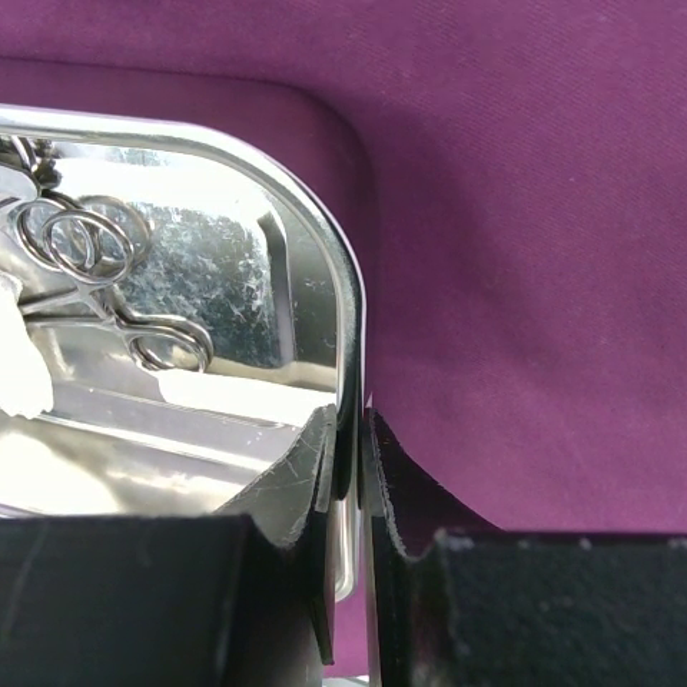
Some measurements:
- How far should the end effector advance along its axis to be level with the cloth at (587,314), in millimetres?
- 13 millimetres
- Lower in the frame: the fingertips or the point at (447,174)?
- the fingertips
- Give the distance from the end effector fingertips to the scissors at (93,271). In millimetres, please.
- 88 millimetres
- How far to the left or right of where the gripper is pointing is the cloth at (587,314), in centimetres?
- right 5.8 centimetres
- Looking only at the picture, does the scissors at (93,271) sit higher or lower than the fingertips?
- higher
